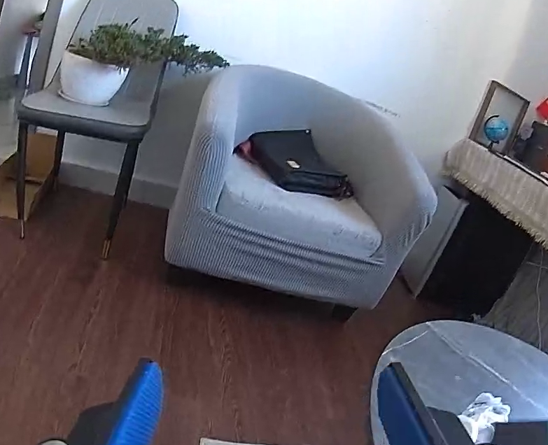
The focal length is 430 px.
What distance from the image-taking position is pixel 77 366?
2.835ft

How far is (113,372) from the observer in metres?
0.892

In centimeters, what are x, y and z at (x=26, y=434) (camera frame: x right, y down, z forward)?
(-48.0, 39.9, 65.6)

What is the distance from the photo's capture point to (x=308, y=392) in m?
1.054

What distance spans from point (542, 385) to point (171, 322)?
3.040ft

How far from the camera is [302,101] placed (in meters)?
1.524

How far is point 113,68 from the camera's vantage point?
115.7cm

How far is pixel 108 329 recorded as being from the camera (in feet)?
3.302

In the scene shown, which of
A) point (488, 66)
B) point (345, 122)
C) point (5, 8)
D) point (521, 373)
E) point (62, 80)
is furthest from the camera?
point (5, 8)

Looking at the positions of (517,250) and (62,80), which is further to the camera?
(517,250)

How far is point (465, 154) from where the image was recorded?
172.7cm

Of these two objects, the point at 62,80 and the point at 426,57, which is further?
the point at 426,57

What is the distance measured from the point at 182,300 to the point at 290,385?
0.405 m

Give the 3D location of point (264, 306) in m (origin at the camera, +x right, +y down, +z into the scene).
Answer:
(-0.031, 0.265, 1.350)

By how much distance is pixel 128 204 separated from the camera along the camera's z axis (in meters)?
1.653

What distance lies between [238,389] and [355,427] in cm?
31.6

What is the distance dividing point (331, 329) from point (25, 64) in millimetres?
2693

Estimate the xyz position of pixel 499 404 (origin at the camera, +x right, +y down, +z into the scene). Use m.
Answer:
(0.207, 0.162, 0.328)

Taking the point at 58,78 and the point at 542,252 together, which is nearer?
the point at 58,78

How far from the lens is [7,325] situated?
0.878 m

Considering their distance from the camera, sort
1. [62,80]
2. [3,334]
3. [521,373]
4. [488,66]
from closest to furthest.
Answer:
[521,373] → [3,334] → [62,80] → [488,66]

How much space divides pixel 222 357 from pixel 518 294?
1.400 metres

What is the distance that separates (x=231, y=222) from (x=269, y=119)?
1.736 ft
